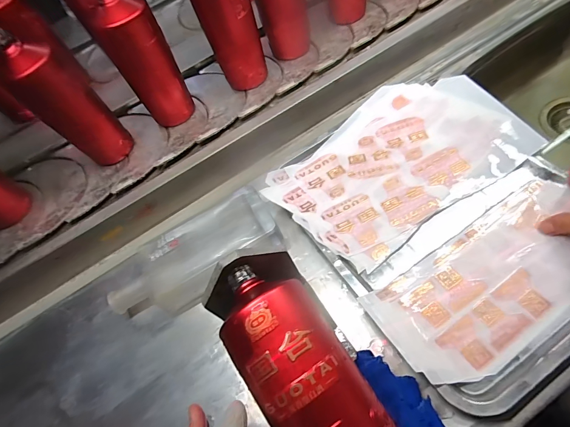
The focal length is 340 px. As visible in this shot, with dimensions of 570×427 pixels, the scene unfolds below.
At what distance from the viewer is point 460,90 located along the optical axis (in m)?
0.491

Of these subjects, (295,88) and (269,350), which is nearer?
(269,350)

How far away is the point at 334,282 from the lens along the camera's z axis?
0.413 m

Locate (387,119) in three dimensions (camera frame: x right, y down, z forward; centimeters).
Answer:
(15.9, -14.5, 51.9)

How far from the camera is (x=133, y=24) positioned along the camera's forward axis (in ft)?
1.582

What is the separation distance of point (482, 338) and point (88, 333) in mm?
494

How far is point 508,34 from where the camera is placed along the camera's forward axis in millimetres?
594

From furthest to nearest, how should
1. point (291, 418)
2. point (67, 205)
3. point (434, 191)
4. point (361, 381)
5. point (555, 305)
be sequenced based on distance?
point (67, 205) → point (434, 191) → point (555, 305) → point (361, 381) → point (291, 418)

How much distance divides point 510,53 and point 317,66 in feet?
2.738

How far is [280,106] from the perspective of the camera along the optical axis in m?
0.583

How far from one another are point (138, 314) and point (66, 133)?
0.308 meters

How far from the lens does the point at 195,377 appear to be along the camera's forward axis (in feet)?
1.302

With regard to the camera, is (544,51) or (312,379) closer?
(312,379)

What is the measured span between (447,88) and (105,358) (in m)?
0.613

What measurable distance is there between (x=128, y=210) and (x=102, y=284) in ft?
0.434

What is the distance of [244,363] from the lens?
0.264 metres

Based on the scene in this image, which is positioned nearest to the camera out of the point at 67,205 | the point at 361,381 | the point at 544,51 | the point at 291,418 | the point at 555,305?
the point at 291,418

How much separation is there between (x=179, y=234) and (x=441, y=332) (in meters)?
0.340

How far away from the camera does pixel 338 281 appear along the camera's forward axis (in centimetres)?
41.3

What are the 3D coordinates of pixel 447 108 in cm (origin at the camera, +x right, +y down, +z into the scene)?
(23.9, -15.4, 49.3)

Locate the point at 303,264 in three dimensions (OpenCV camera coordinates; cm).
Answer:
(2.4, 6.7, 44.0)

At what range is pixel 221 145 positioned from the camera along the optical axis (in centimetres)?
56.8

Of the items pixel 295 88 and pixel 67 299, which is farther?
pixel 295 88
